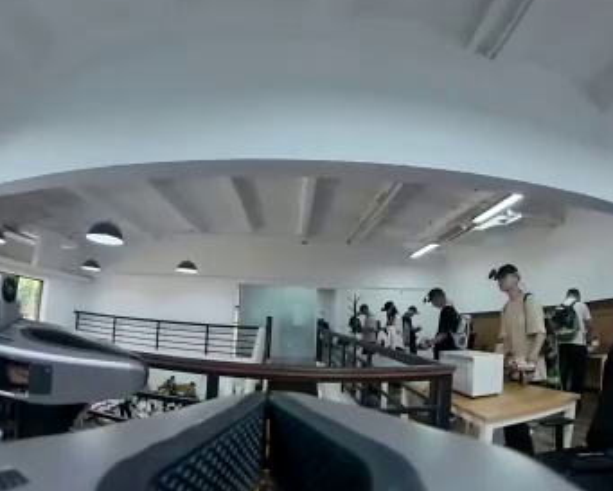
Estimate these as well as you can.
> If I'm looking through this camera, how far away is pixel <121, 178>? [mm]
approximately 1596 millimeters
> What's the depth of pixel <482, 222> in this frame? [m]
approximately 4.222 meters
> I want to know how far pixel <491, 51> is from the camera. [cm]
approximately 186.5 centimeters
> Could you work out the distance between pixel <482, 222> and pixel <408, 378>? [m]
approximately 3.929 meters
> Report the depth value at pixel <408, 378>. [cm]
approximately 131.3 centimeters
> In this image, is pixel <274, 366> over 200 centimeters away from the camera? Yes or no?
no
